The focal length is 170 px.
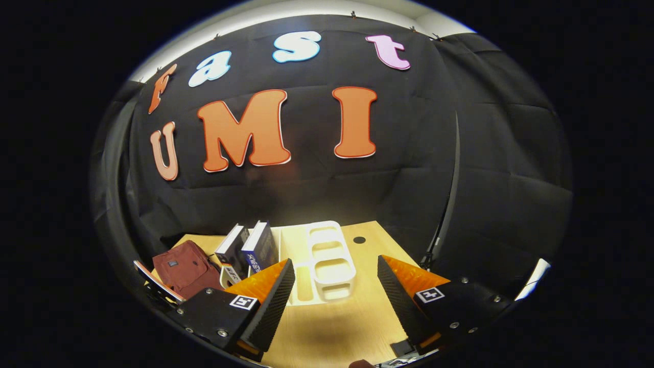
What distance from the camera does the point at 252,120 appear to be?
448 mm

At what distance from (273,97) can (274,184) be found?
34.6cm

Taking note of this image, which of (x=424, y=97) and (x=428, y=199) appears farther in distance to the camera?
(x=428, y=199)

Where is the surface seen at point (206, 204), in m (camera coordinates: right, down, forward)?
(-0.531, 0.080, 0.578)

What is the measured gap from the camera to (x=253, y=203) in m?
0.603

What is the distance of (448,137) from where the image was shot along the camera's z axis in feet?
1.815

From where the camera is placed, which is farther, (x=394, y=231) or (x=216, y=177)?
(x=394, y=231)

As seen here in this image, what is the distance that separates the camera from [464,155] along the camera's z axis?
0.530 metres

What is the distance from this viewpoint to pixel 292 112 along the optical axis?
0.462m

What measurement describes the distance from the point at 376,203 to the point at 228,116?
710 mm

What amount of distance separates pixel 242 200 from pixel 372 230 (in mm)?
579

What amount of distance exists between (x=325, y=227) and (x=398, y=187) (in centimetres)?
39.1

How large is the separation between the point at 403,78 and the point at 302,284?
0.902m

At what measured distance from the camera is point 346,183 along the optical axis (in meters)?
0.619

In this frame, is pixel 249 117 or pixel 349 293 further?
pixel 249 117

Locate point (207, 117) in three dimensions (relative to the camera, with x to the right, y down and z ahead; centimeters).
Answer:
(-42.1, -28.6, 40.9)

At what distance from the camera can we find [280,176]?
560mm

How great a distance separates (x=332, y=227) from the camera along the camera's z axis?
47.2 centimetres

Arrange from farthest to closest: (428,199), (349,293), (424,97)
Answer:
(428,199), (424,97), (349,293)

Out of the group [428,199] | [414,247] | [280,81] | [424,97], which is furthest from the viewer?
[414,247]

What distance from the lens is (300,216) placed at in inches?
26.32

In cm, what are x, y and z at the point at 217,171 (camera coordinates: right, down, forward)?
(-40.9, -7.1, 51.0)

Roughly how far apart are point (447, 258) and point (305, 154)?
94.4 cm
